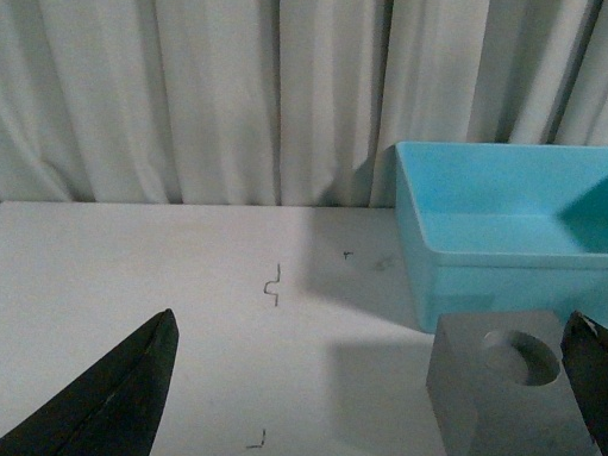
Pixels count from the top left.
Q: Tell me the distance between the camera and the surface at [355, 247]. (Unit: centimetres)
A: 57.1 centimeters
Q: How far does the camera sit from the surface at [332, 279], in centimetres?
A: 52.4 centimeters
Q: Camera-wise, the surface at [89, 189] or the surface at [336, 63], which is closer?
A: The surface at [336, 63]
